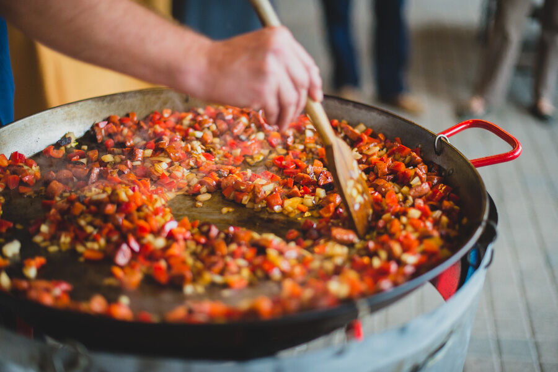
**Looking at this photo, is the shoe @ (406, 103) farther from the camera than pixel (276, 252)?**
Yes

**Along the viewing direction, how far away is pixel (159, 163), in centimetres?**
129.2

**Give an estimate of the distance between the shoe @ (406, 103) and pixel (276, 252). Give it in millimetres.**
1850

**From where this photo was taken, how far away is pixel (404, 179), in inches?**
49.3

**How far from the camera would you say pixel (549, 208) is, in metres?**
2.148

